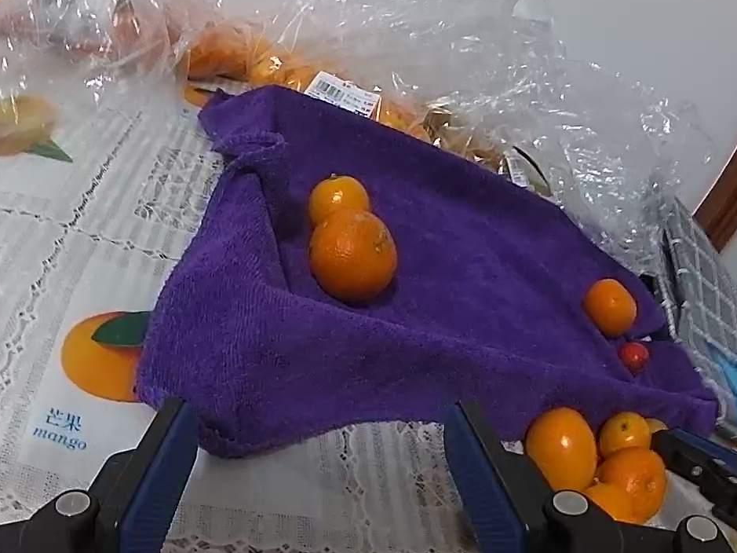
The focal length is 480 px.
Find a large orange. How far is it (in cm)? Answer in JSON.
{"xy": [352, 254], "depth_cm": 20.5}
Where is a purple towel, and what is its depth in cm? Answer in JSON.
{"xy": [479, 318], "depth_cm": 25.8}
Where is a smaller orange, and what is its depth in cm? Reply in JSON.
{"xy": [610, 307], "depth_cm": 29.5}
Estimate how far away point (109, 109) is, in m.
0.272
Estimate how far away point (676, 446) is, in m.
0.198
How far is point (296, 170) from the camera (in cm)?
29.2
